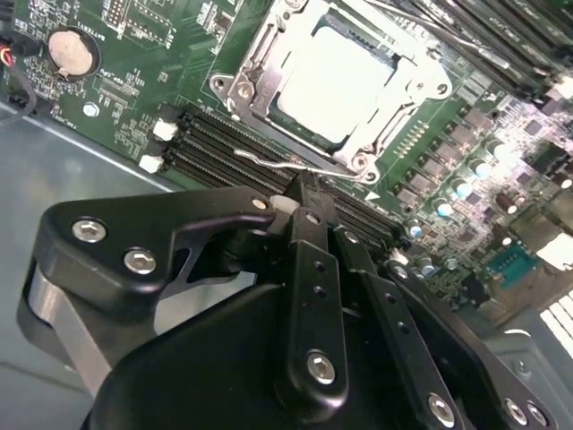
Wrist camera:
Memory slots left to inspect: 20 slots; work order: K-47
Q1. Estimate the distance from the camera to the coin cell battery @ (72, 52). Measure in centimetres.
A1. Approx. 16.4 cm.

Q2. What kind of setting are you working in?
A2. I'm working over a green computer motherboard mounted in a grey metal case.

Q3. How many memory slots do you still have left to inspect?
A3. I have 20 slots left to inspect.

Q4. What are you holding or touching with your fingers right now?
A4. Nothing I can clearly make out

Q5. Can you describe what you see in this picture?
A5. My black robotic hand is reaching over a green circuit board with a silver processor socket, long dark memory slots and a round coin cell battery.

